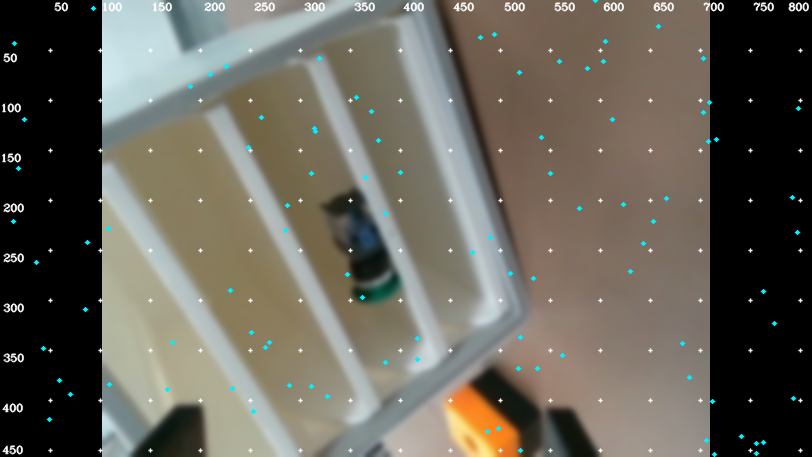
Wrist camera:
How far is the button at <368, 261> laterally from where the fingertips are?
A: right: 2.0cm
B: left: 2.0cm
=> B
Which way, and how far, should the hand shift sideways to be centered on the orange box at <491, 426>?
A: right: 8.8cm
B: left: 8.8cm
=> A
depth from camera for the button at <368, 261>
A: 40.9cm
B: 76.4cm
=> A
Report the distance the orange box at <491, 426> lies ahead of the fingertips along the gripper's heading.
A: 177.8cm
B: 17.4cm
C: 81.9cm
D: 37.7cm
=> D
